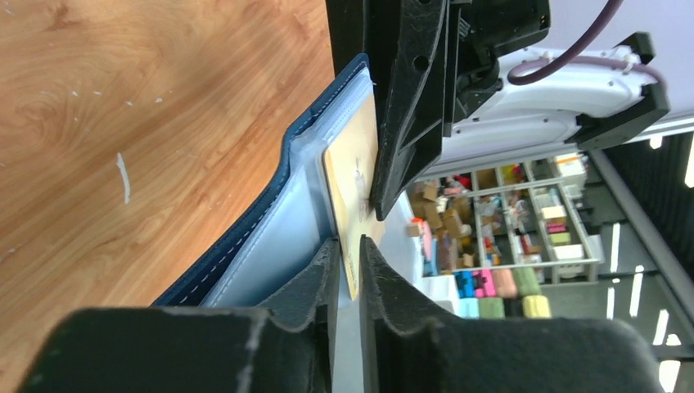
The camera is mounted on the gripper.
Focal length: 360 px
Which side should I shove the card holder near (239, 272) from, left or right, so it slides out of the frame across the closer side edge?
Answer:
right
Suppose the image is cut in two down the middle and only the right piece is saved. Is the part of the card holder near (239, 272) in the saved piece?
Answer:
no
